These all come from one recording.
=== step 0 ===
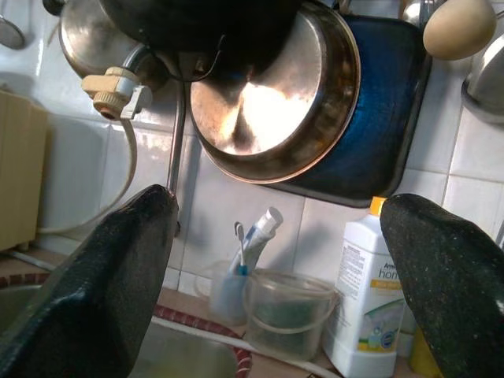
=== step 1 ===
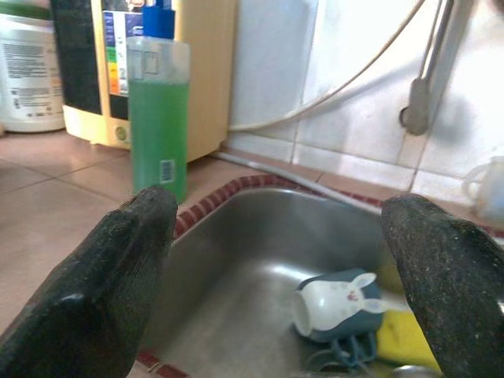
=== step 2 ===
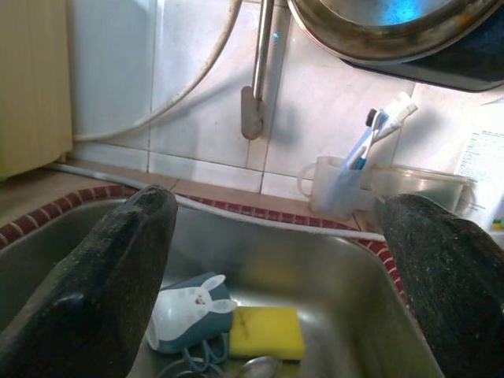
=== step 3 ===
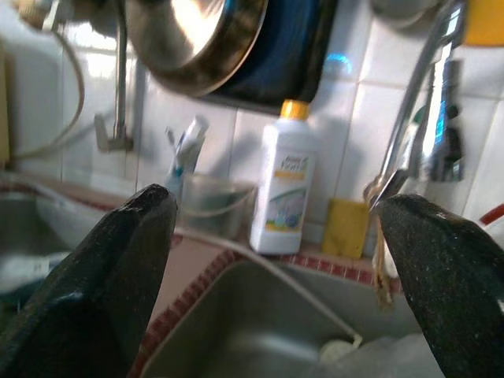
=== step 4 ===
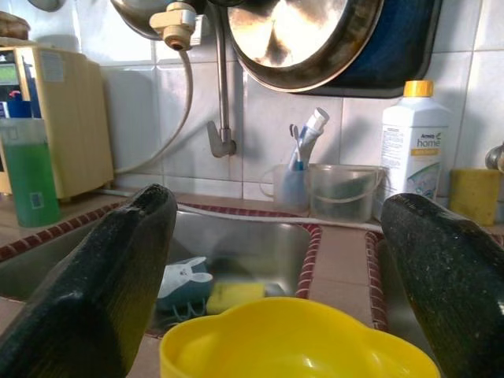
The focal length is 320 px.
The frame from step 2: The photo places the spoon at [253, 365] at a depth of 38.3 cm.
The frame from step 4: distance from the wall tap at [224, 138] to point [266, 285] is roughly 28.4 cm
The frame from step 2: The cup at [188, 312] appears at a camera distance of 36.8 cm.
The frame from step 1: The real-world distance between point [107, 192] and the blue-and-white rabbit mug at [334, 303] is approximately 29.2 cm.
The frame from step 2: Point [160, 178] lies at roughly 50.1 cm from the camera.
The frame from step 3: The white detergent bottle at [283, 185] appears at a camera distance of 44.6 cm.
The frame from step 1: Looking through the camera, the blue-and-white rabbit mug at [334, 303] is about 37.0 cm away.
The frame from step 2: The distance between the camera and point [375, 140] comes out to 40.1 cm.
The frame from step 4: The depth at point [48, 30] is 71.4 cm.
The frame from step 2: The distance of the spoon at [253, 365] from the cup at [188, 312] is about 10.5 cm.
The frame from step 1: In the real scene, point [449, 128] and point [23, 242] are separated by 50.7 cm, point to point.
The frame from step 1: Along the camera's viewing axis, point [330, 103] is 48.2 cm out.
